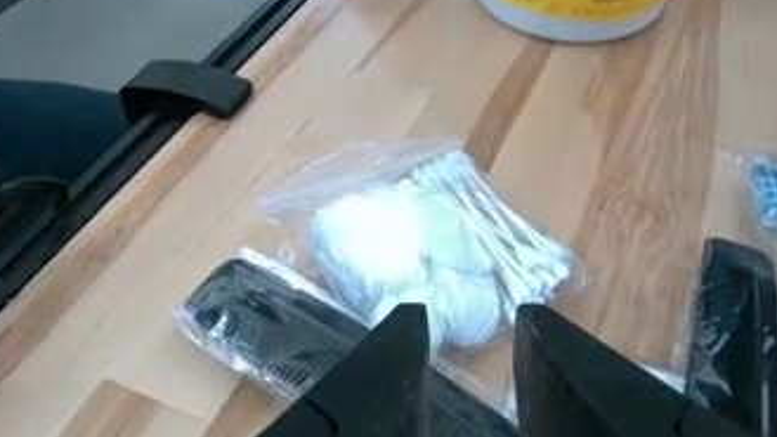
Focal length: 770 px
the blue toothbrush left or right of hand: right
side offset the comb seen at [282, 331] (metres; count right as positive): -0.049
